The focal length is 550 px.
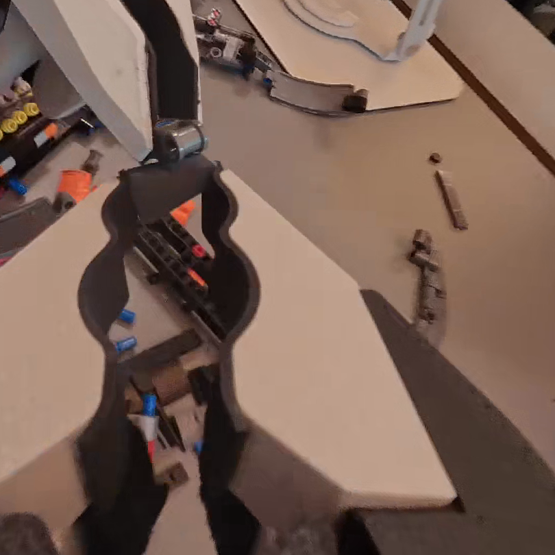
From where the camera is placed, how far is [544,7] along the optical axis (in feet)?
7.290

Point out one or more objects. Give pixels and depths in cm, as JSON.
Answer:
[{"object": "booklet stand", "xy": [351, 9], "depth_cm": 46.9}, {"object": "connector", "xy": [180, 137], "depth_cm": 12.0}, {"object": "table", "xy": [329, 194], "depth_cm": 34.9}]

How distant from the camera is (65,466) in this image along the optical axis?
2.59 inches

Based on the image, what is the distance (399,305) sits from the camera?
0.324m

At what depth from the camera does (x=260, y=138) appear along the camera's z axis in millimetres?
348

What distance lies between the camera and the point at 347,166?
0.369 meters

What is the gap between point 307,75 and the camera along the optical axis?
400 millimetres

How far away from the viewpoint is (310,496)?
0.069m

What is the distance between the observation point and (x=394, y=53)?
17.27 inches
